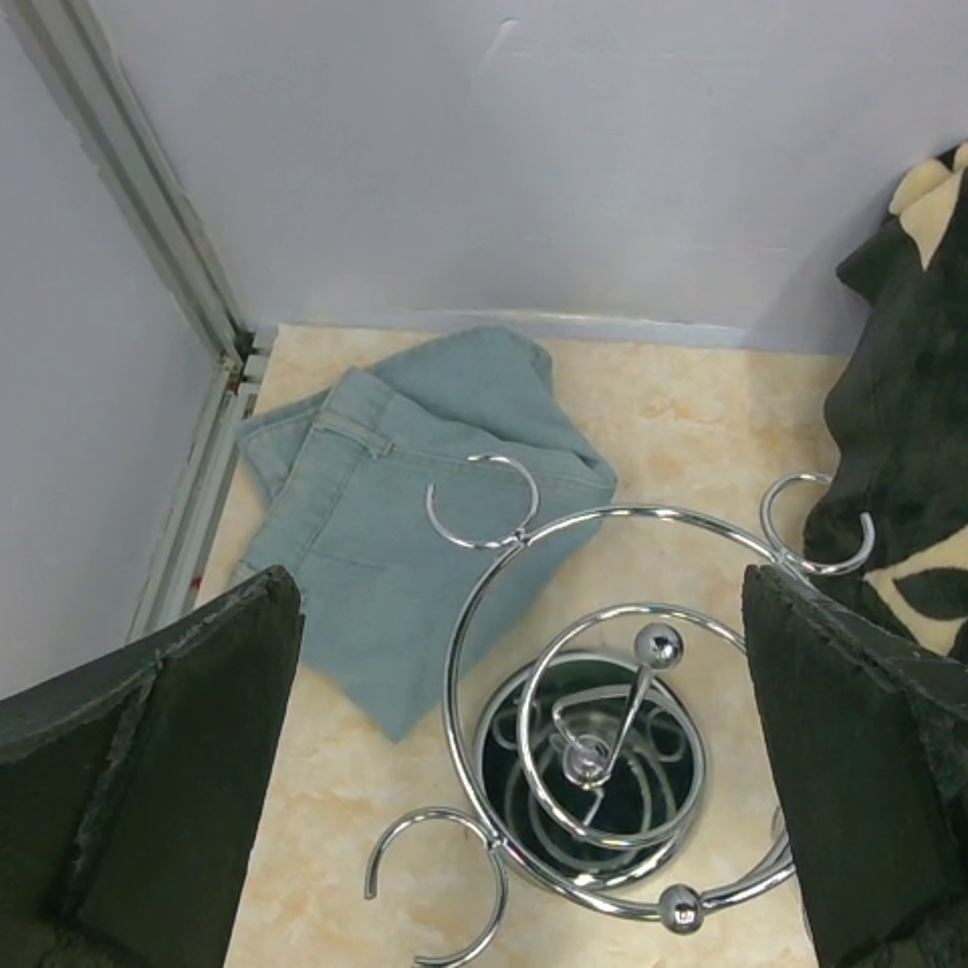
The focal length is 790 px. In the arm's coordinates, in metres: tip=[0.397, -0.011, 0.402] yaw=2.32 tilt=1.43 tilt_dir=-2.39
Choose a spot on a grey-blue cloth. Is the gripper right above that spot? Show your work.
Grey-blue cloth: at (347, 458)
Going straight down, the gripper lands at: (543, 849)
Gap right in the image ≈ -0.138 m
Gap up in the image ≈ 0.253 m
Image right, in the arm's axes = (cos(yaw), sin(yaw)) = (cos(2.32), sin(2.32)) = (-0.681, 0.732)
Image up, in the arm's axes = (-sin(yaw), cos(yaw)) = (-0.732, -0.681)
Move = gap right × image right + gap up × image up = -0.138 × (-0.681, 0.732) + 0.253 × (-0.732, -0.681) = (-0.091, -0.273) m
Target = tip + move = (0.397, -0.011) + (-0.091, -0.273) = (0.306, -0.284) m
Distance to move = √((-0.091)² + (-0.273)²) = 0.288 m
Lined up (within 0.02 m)? 0.288 ≥ 0.02, so no
